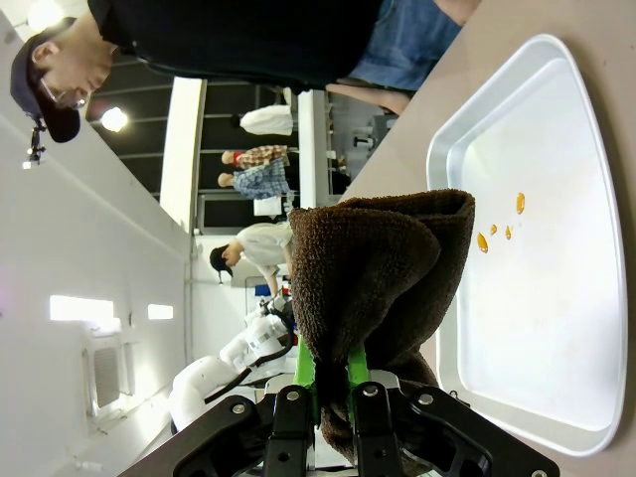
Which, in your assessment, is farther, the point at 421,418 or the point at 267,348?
the point at 267,348

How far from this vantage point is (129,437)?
285.9 cm

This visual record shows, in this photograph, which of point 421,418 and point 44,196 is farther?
point 44,196

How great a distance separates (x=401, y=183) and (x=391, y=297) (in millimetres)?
588

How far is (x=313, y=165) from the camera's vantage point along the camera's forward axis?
207.5 cm

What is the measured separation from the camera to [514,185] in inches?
13.44

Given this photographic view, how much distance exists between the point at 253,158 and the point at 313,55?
4.199 meters

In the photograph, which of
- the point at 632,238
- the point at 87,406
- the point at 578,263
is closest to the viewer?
the point at 632,238

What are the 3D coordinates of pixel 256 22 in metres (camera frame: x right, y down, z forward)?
(-0.108, -0.393, 0.548)

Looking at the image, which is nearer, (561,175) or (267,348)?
(561,175)

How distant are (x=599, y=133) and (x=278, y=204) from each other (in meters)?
5.269

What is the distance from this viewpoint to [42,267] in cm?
195.8

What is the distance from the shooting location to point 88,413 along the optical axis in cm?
225.5

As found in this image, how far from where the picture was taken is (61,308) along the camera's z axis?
2.163 meters

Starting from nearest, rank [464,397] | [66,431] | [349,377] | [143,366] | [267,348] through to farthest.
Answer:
[349,377] → [464,397] → [267,348] → [66,431] → [143,366]

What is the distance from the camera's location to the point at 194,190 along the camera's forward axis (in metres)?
6.496

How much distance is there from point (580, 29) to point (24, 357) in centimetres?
263.3

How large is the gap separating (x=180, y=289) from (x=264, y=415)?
5.964 meters

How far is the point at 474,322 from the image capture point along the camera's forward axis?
419mm

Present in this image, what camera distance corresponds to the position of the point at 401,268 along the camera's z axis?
11.2cm

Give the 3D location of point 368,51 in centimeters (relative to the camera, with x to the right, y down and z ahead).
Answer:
(9.5, -37.6, 62.6)

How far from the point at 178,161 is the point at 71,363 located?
492.7cm

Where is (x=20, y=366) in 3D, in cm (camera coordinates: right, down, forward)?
(-180.4, 72.5, 156.8)
